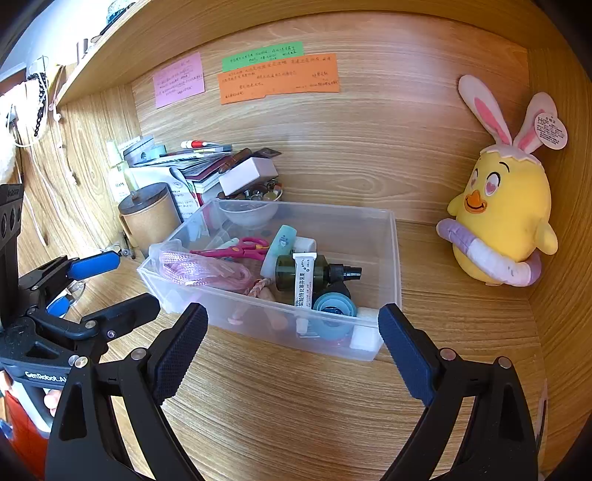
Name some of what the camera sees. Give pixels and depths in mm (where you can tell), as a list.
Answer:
- yellow plush chick (503, 218)
- teal tape roll (333, 304): 196 mm
- dark green spray bottle (318, 274): 233 mm
- brown lidded mug (152, 217): 287 mm
- bag (200, 272): 176 mm
- clear plastic bin (394, 255)

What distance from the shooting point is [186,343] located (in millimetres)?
81

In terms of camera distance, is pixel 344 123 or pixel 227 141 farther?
pixel 227 141

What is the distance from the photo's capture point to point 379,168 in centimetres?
32.7

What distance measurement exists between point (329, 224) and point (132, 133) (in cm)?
50.3

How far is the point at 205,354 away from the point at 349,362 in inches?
5.76

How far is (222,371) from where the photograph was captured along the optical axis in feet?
0.636

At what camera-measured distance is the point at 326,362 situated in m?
0.194

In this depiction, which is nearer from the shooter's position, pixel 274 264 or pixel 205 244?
pixel 274 264

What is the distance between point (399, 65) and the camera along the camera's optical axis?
21.6cm

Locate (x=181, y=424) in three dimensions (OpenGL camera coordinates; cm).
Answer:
(-10.2, -16.5, -14.5)

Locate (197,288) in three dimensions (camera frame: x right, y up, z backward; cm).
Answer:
(-8.2, -3.7, -18.4)

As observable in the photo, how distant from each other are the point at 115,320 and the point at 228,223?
0.903 feet

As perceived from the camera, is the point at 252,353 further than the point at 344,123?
No

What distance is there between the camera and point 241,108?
1.103ft

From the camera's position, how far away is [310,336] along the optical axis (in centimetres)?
18.1

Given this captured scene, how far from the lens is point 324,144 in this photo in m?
0.335

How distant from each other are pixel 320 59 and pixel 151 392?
1.255 ft
